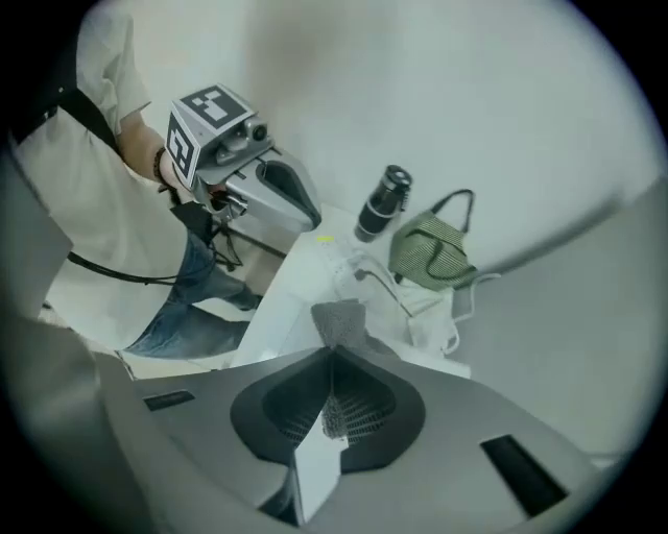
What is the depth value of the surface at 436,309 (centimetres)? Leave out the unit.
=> 50.1
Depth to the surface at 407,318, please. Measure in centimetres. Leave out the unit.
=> 48.2
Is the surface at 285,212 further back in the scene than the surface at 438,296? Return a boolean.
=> False
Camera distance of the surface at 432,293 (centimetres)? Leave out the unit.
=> 53.9
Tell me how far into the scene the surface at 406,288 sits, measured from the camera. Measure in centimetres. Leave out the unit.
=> 52.9
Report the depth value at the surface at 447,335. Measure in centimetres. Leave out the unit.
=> 45.9
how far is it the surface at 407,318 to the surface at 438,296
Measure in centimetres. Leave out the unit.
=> 17.8
